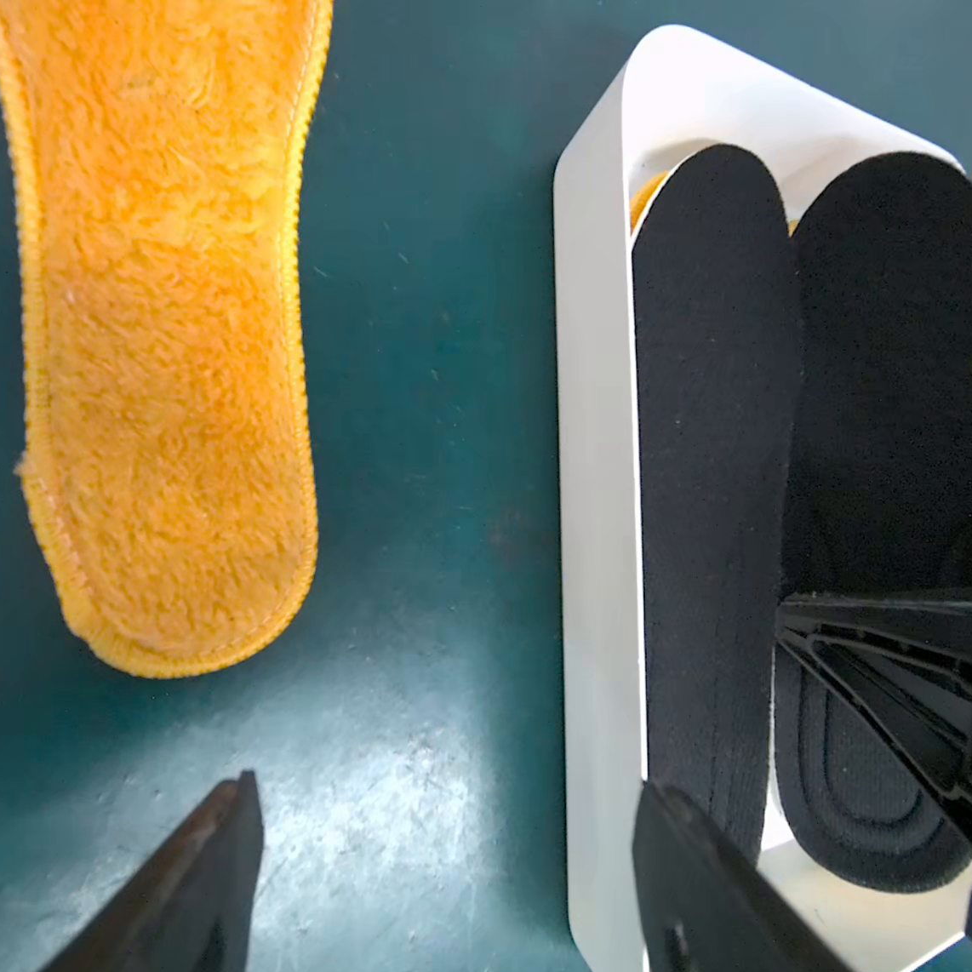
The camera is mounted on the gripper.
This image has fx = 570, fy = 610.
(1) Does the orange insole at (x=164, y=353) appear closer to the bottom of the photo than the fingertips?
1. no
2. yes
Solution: 1
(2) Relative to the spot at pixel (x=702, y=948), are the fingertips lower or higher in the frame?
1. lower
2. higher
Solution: 2
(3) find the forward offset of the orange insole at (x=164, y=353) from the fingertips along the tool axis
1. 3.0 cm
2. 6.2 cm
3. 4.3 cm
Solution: 2
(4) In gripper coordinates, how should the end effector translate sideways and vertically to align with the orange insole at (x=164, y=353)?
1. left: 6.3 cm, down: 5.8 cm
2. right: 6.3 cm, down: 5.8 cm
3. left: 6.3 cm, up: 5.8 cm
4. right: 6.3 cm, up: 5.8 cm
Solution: 3
